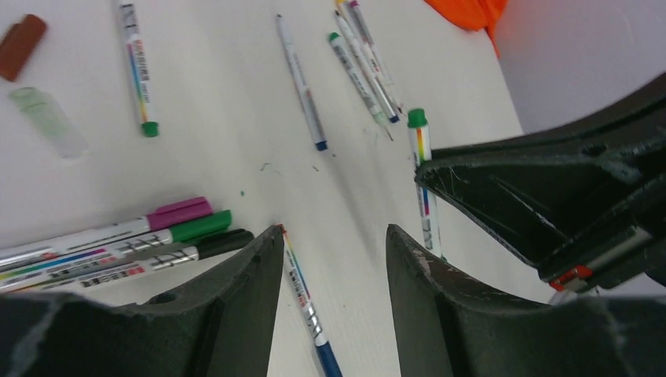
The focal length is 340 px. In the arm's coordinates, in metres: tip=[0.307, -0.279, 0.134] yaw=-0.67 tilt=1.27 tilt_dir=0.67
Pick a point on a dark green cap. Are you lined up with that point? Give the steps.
Dark green cap: pixel (209, 224)
Where the gripper would land if it went straight down: (235, 258)
Offset right in the image ≈ -0.024 m
Offset up in the image ≈ 0.021 m
Image right, in the arm's axes = (cos(yaw), sin(yaw)) = (cos(-0.67), sin(-0.67)) = (0.784, -0.621)
Image up, in the arm's axes = (-sin(yaw), cos(yaw)) = (0.621, 0.784)
Move = offset right × image right + offset up × image up = -0.024 × (0.784, -0.621) + 0.021 × (0.621, 0.784) = (-0.006, 0.031) m
Target = tip + move = (0.307, -0.279) + (-0.006, 0.031) = (0.301, -0.248) m
Length of the move = √((-0.006)² + 0.031²) = 0.032 m
Lined up (within 0.02 m)? 0.032 ≥ 0.02, so no
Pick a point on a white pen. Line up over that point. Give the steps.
White pen: pixel (304, 93)
Where the gripper would land if it went straight down: (235, 258)
Offset right in the image ≈ 0.047 m
Offset up in the image ≈ 0.150 m
Image right, in the arm's axes = (cos(yaw), sin(yaw)) = (cos(-0.67), sin(-0.67)) = (0.784, -0.621)
Image up, in the arm's axes = (-sin(yaw), cos(yaw)) = (0.621, 0.784)
Move = offset right × image right + offset up × image up = 0.047 × (0.784, -0.621) + 0.150 × (0.621, 0.784) = (0.130, 0.088) m
Target = tip + move = (0.307, -0.279) + (0.130, 0.088) = (0.437, -0.191) m
Length of the move = √(0.130² + 0.088²) = 0.157 m
Lined up before the move (within 0.02 m)? 0.157 ≥ 0.02, so no
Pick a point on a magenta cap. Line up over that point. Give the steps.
Magenta cap: pixel (192, 208)
Where the gripper would land if it went straight down: (235, 258)
Offset right in the image ≈ -0.036 m
Offset up in the image ≈ 0.029 m
Image right, in the arm's axes = (cos(yaw), sin(yaw)) = (cos(-0.67), sin(-0.67)) = (0.784, -0.621)
Image up, in the arm's axes = (-sin(yaw), cos(yaw)) = (0.621, 0.784)
Move = offset right × image right + offset up × image up = -0.036 × (0.784, -0.621) + 0.029 × (0.621, 0.784) = (-0.010, 0.045) m
Target = tip + move = (0.307, -0.279) + (-0.010, 0.045) = (0.297, -0.234) m
Length of the move = √((-0.010)² + 0.045²) = 0.046 m
Lined up before the move (within 0.02 m)? 0.046 ≥ 0.02, so no
